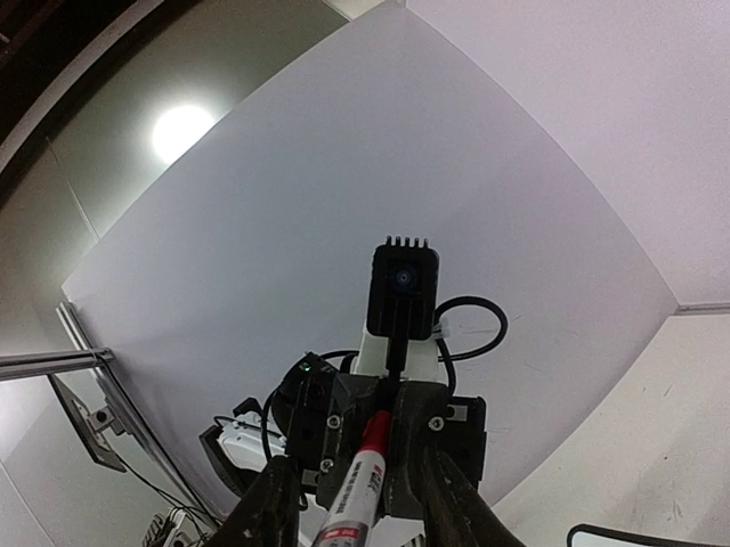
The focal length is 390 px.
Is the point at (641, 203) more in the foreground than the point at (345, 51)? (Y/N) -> Y.
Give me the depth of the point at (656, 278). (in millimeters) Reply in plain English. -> It's 691 mm away.
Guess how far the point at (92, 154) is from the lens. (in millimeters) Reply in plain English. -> It's 1208 mm away.
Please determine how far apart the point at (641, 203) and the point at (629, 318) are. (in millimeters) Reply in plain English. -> Around 241 mm, point to point.
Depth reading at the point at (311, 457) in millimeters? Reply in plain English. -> Looks like 195 mm.
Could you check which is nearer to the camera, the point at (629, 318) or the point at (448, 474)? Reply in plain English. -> It looks like the point at (448, 474) is nearer.
